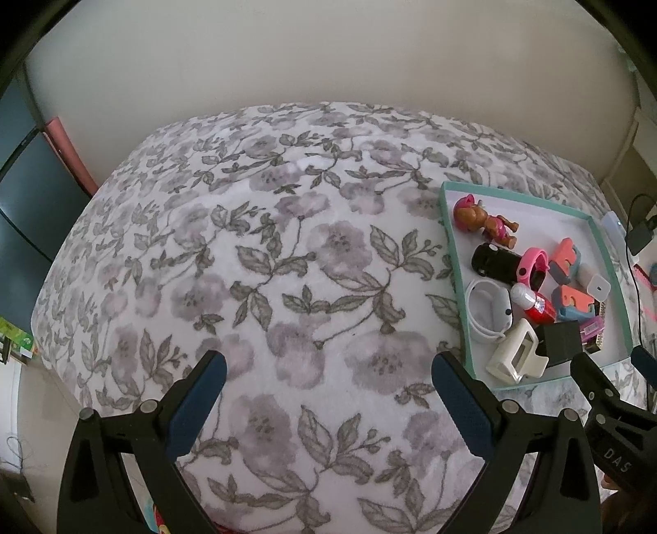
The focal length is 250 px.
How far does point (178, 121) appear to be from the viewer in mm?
540

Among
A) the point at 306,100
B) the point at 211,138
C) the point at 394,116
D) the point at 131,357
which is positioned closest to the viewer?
the point at 131,357

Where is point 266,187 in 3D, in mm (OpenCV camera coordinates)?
(-82, -128, 317)

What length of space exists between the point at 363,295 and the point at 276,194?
179 millimetres

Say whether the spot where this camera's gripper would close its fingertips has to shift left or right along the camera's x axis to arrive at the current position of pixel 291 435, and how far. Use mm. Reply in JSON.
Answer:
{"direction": "left", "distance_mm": 30}

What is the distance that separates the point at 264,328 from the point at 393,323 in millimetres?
118

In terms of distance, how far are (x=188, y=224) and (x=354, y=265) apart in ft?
0.76

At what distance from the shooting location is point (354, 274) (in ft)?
0.80

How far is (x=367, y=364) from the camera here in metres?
0.20

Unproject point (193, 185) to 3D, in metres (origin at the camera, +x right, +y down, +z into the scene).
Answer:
(-0.219, -0.159, 0.349)

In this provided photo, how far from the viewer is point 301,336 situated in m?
0.22

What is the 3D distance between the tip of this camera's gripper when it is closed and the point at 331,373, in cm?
8.3

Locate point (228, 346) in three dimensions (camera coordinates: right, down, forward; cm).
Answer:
(-9.3, 6.0, 22.1)

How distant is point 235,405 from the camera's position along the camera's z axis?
19.4 cm

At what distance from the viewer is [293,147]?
364 mm

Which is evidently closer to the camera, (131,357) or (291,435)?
(291,435)

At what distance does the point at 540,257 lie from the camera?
198mm

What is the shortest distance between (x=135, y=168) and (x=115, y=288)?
374 millimetres

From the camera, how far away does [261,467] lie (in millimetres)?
166

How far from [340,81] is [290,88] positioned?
117mm

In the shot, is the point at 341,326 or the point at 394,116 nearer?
the point at 341,326

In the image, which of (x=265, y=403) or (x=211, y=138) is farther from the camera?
(x=211, y=138)

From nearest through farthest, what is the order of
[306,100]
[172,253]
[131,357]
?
[131,357] < [172,253] < [306,100]

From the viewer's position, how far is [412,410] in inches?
7.12

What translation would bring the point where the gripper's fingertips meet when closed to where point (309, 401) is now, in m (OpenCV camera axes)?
(-0.015, 0.064, 0.063)

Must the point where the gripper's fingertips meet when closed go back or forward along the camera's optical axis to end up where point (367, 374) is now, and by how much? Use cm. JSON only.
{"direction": "forward", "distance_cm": 6.9}

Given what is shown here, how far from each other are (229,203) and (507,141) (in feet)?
1.72
